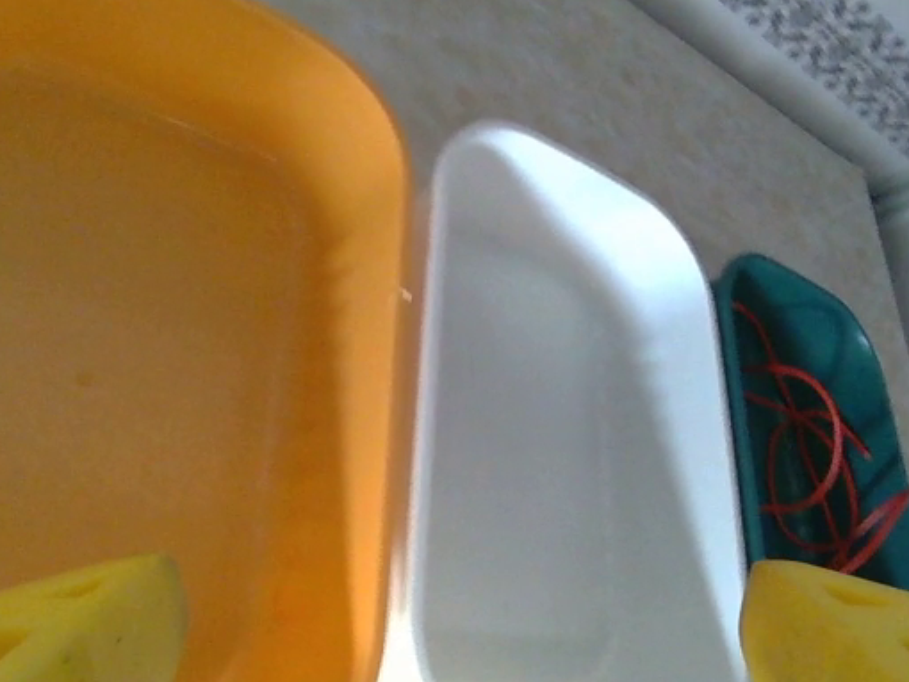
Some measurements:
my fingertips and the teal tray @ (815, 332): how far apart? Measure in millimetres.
420
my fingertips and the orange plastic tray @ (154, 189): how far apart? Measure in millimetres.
217
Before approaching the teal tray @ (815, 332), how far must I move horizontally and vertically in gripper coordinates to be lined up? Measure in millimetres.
right by 225 and down by 119
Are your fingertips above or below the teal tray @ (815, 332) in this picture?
below
